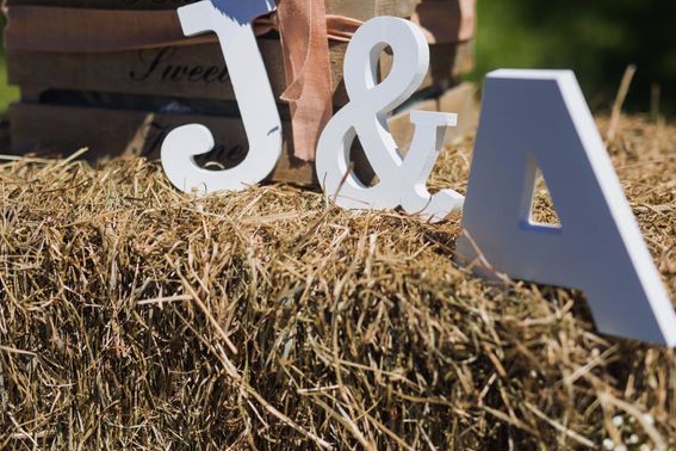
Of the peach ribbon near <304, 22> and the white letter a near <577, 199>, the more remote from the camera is the peach ribbon.
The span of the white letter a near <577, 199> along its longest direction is 0.168 m.
